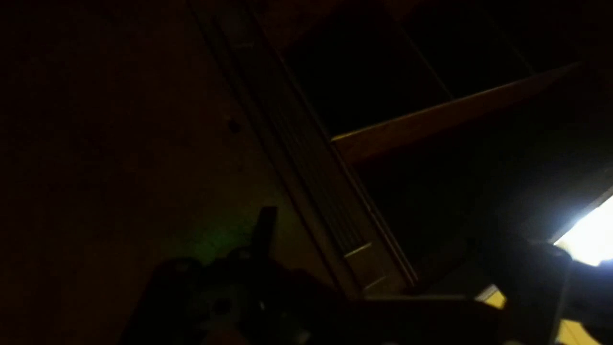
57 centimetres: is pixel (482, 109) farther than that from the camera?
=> No
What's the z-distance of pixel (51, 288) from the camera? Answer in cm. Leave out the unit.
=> 14.0
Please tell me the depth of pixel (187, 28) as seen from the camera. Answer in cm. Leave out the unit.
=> 20.9
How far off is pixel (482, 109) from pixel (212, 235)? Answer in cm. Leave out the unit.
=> 28.0
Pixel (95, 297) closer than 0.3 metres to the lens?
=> Yes
